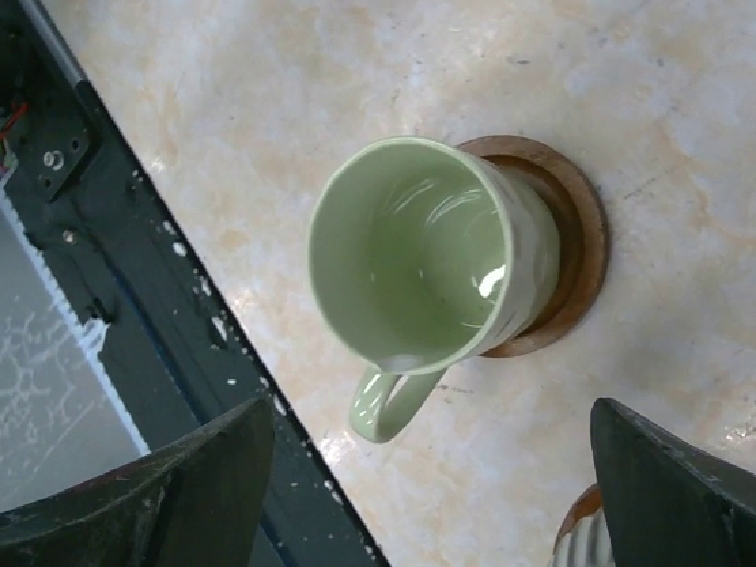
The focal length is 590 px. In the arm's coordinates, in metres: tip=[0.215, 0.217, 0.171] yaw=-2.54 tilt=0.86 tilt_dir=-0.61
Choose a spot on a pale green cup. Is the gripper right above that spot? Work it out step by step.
Pale green cup: at (433, 244)
Where the gripper would land: (556, 348)
Gap right in the image: about -0.061 m
Gap up in the image: about 0.051 m
Image right, in the arm's axes = (cos(yaw), sin(yaw)) = (cos(-2.54), sin(-2.54)) = (-0.824, -0.566)
Image up, in the arm's axes = (-sin(yaw), cos(yaw)) = (0.566, -0.824)
Move = gap right * image right + gap up * image up = -0.061 * (-0.824, -0.566) + 0.051 * (0.566, -0.824) = (0.079, -0.007) m
Goal = tip + move = (0.215, 0.217) + (0.079, -0.007) = (0.294, 0.210) m
Length of the move = sqrt(0.079^2 + (-0.007)^2) = 0.079 m
Lined up (within 0.02 m)? 0.079 >= 0.02, so no
